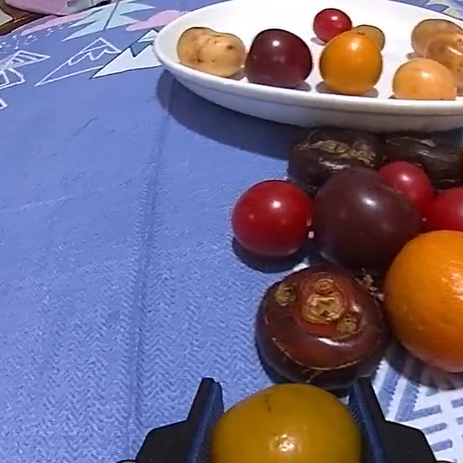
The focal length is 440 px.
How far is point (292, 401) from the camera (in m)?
0.097
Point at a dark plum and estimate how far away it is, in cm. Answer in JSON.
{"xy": [365, 220], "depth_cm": 14.2}
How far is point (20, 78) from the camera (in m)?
0.321
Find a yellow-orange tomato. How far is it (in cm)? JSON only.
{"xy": [285, 458], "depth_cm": 8.8}
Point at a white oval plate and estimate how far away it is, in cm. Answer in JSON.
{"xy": [219, 89], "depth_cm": 19.7}
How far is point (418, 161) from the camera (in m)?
0.179
